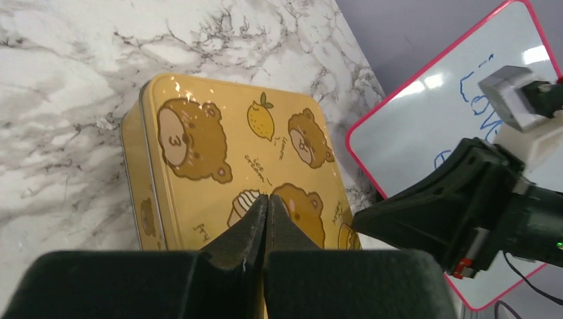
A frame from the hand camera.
[request] Give me the range from the camera to pixel (428, 36). Roughly is fine.
[reply] Around 0.56 m
[request] Pixel (45, 38) — depth? Roughly is fine.
[reply] Around 0.21 m
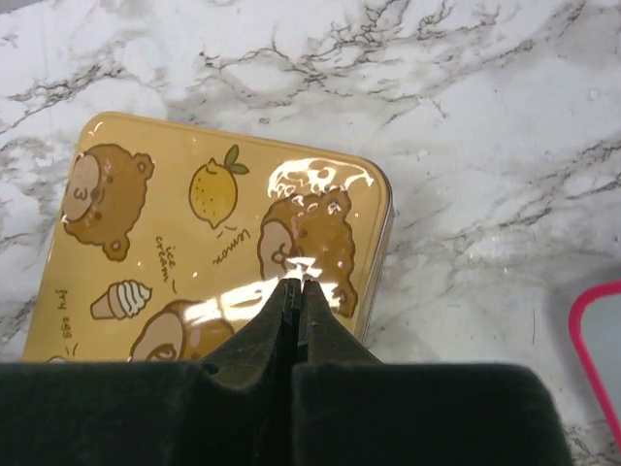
[request] Give me the range from the camera to pixel (336, 20). Roughly is fine.
[reply] Around 0.28 m
[request] Pixel (225, 366) — depth? Roughly is fine.
[reply] Around 0.08 m
